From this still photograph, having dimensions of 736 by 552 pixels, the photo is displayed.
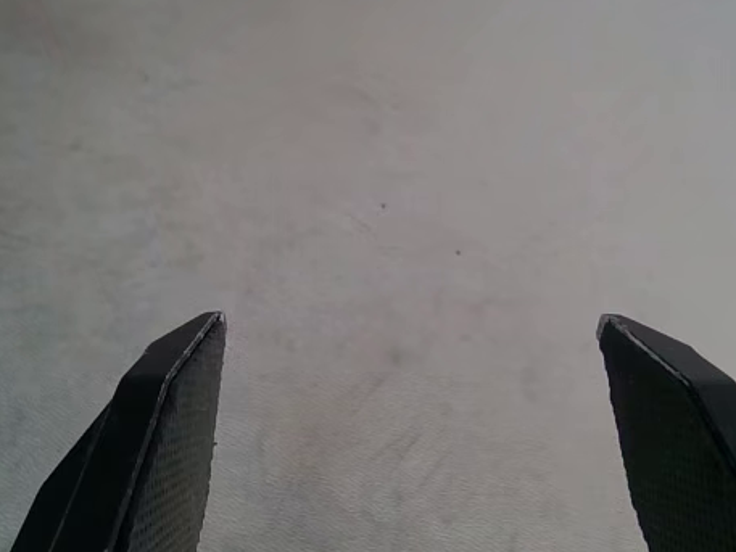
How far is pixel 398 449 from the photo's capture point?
159 millimetres

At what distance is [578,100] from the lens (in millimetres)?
254

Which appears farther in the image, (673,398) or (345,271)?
(345,271)

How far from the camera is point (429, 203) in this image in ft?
0.67

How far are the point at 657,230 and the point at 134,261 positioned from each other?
0.566 ft

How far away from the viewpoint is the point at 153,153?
191 mm

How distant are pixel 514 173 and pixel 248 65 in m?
0.10

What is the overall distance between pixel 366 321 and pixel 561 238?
3.01 inches

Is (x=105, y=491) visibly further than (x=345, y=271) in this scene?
No

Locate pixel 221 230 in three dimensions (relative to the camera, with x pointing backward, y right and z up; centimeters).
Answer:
(-18.2, -4.2, 1.3)

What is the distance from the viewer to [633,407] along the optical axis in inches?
3.78

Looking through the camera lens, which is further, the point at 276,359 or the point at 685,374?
the point at 276,359

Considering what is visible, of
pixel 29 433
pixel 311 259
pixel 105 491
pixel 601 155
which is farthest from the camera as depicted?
pixel 601 155

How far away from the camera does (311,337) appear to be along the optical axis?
171 millimetres

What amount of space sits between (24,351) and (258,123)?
0.10m

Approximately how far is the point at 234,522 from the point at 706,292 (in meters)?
0.16

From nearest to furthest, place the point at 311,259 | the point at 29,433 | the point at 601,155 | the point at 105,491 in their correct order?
the point at 105,491 < the point at 29,433 < the point at 311,259 < the point at 601,155

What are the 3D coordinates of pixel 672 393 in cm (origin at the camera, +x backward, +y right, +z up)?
(-8.4, 3.9, -1.5)

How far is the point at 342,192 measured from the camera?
0.654 feet

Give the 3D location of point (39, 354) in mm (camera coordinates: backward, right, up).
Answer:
(-151, -79, -19)

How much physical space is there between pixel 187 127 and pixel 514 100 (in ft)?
0.41

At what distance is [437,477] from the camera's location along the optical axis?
0.16 m

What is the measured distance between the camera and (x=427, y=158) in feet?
0.71
